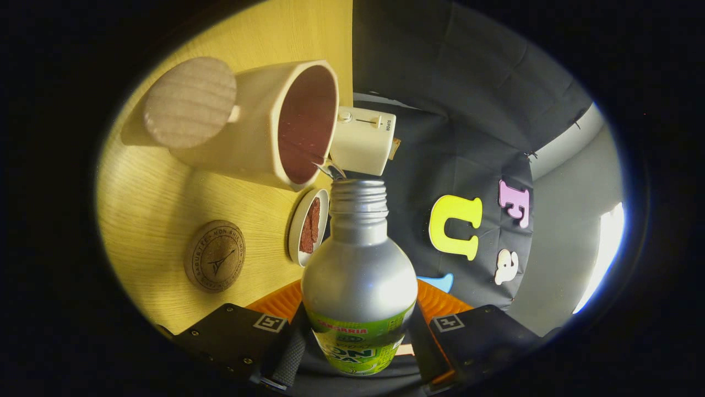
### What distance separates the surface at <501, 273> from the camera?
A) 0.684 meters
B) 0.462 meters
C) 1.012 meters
A

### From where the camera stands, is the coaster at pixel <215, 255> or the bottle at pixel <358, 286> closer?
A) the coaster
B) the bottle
B

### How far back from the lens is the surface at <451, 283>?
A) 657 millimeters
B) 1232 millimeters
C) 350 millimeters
A

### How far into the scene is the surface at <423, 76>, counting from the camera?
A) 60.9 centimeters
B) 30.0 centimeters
A

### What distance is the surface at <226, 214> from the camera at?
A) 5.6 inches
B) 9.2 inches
A

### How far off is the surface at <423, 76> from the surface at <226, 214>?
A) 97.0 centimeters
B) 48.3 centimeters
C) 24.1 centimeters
A

